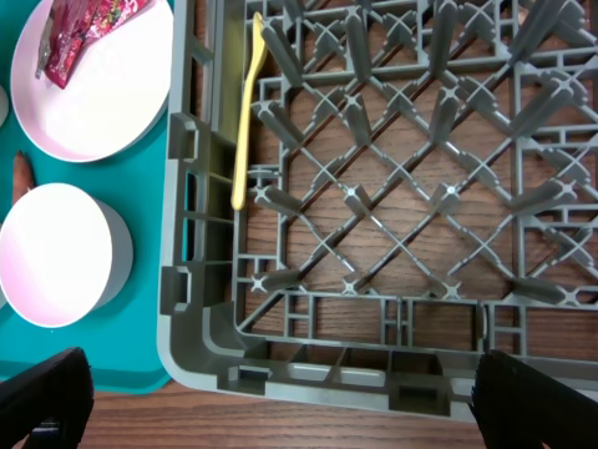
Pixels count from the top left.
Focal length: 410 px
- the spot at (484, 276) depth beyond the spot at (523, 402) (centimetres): 20.8
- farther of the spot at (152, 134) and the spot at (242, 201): spot at (152, 134)
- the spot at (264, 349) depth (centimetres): 31.3
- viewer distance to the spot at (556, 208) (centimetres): 27.5
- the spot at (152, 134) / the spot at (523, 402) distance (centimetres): 35.5
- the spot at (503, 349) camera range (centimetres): 27.7
